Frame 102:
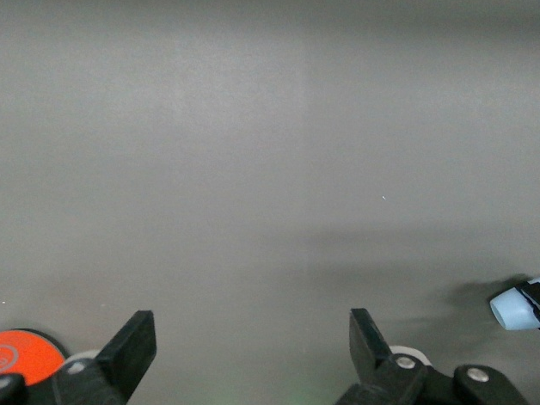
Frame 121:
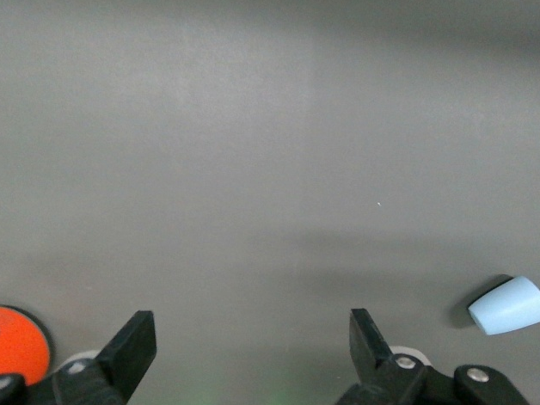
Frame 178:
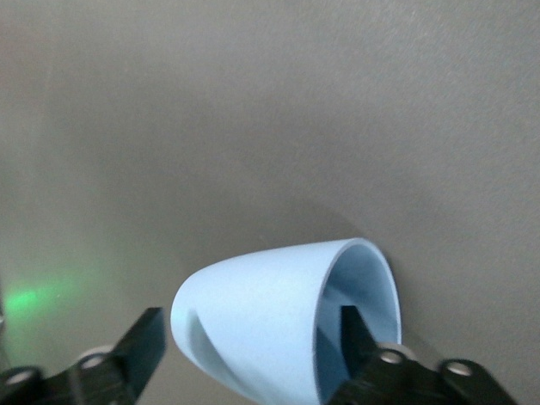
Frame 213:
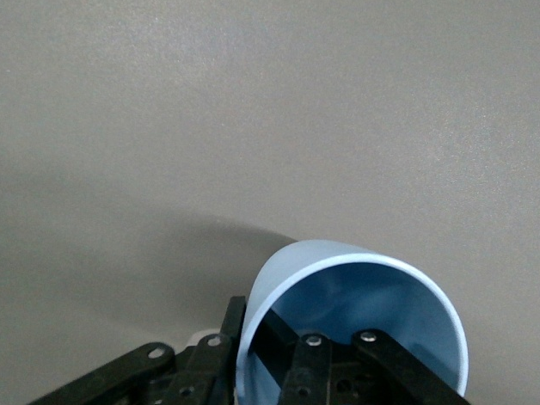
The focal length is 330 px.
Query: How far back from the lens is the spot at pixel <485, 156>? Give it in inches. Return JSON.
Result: {"answer_in": 8.7}
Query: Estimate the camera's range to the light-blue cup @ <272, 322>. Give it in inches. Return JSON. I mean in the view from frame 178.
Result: {"answer_in": 4.9}
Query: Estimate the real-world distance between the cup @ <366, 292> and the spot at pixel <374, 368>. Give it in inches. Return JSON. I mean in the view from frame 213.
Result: {"answer_in": 3.6}
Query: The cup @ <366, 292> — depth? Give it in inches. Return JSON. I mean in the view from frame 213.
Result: {"answer_in": 7.3}
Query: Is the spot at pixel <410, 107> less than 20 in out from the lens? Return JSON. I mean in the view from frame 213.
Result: {"answer": true}
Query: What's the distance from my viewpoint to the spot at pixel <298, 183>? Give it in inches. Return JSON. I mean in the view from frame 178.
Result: {"answer_in": 7.5}
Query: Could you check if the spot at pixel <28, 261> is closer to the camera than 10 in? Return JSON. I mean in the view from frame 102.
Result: {"answer": false}
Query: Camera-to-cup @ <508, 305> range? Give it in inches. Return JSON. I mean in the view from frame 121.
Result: {"answer_in": 21.3}
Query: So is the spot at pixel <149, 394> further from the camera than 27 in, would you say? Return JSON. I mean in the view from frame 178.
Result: {"answer": false}
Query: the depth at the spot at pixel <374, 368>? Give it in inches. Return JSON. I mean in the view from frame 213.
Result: {"answer_in": 3.9}
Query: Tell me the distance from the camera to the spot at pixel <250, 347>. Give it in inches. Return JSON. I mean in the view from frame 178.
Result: {"answer_in": 5.1}
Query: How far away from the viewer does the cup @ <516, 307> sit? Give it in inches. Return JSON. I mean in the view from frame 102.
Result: {"answer_in": 21.4}
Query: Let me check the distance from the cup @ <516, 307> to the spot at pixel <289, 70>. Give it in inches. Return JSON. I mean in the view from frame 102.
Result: {"answer_in": 21.4}
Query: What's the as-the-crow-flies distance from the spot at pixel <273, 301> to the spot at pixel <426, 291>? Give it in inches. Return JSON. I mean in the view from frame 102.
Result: {"answer_in": 11.2}
